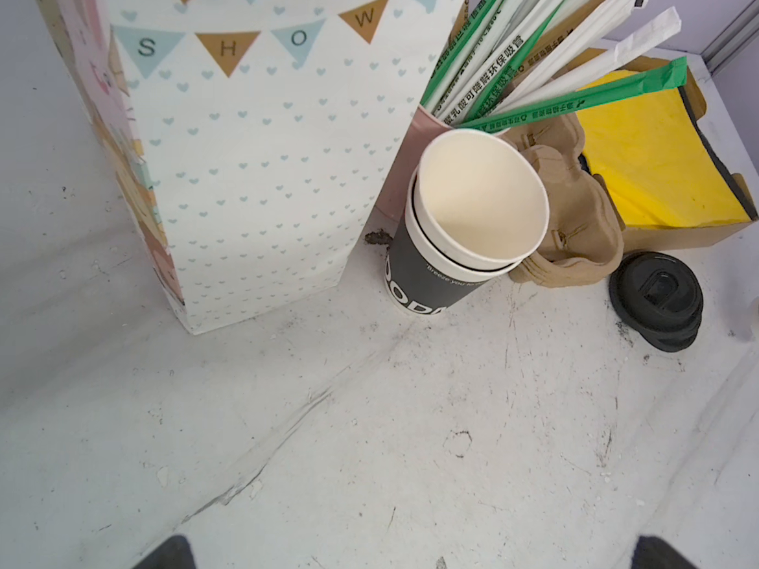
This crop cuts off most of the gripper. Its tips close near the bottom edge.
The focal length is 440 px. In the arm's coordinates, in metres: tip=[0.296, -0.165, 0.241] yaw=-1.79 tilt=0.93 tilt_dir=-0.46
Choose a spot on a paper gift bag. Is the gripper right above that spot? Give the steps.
Paper gift bag: at (251, 51)
Spot straight below the gripper: (306, 540)
Error right in the image ~ -0.053 m
Error up in the image ~ 0.132 m
Image right, in the arm's axes = (cos(yaw), sin(yaw)) = (cos(-1.79), sin(-1.79)) = (-0.217, -0.976)
Image up, in the arm's axes = (-sin(yaw), cos(yaw)) = (0.976, -0.217)
Move = error right * image right + error up * image up = -0.053 * (-0.217, -0.976) + 0.132 * (0.976, -0.217) = (0.140, 0.023) m
Target = tip + move = (0.296, -0.165) + (0.140, 0.023) = (0.436, -0.142) m
Length of the move = sqrt(0.140**2 + 0.023**2) = 0.142 m
Lined up (within 0.02 m)? 0.142 >= 0.02, so no
